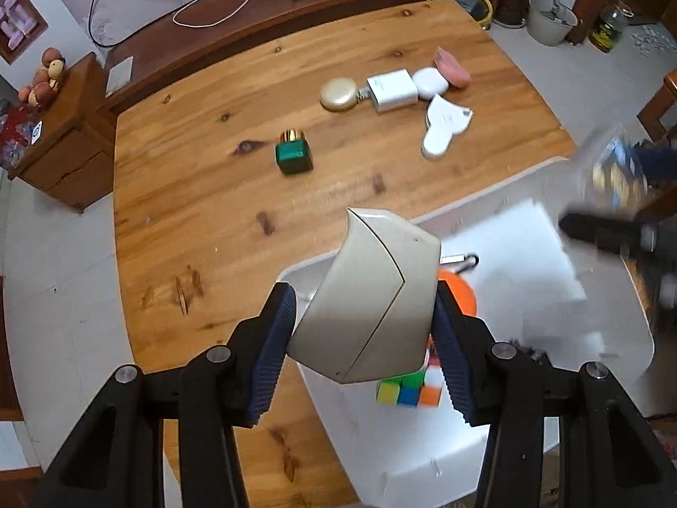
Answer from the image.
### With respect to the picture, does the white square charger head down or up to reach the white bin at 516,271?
Down.

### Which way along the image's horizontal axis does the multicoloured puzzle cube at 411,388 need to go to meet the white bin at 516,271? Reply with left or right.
Right.

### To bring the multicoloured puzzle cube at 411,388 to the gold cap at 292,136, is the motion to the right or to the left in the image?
Left.

